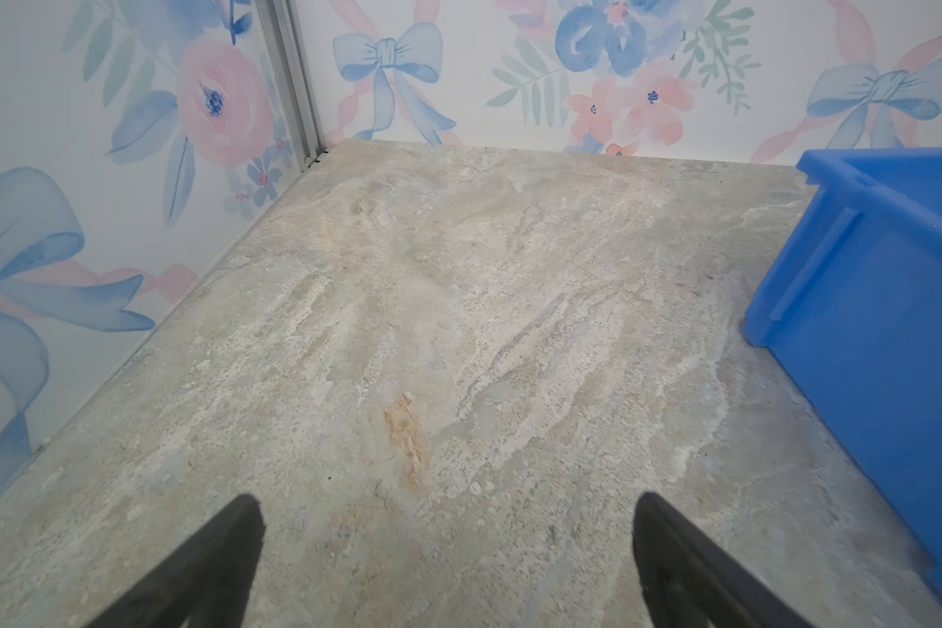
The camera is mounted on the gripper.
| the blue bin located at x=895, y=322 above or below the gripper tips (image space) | above |
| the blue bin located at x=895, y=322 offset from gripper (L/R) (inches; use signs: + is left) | -8.5 |
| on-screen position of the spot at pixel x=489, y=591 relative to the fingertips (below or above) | below |
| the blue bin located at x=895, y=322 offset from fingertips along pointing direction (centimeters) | 9.4 |
